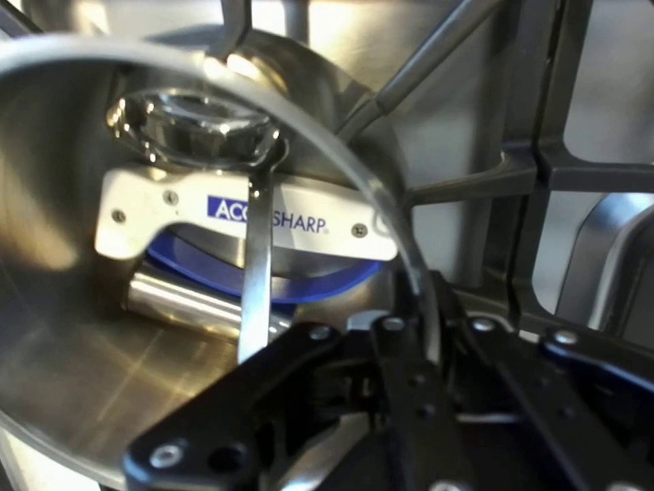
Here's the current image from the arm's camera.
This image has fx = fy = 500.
1. If you measured from the camera, how much farther would the point at x=458, y=220 be than the point at x=253, y=440? Tell me briefly.
Close to 208 mm.
2. Does the point at x=7, y=449 lie farther from the camera than the point at x=315, y=447? (Y/N)
Y
3. Find the depth of the point at x=558, y=377. Tell me briefly.
Maybe 99 mm.
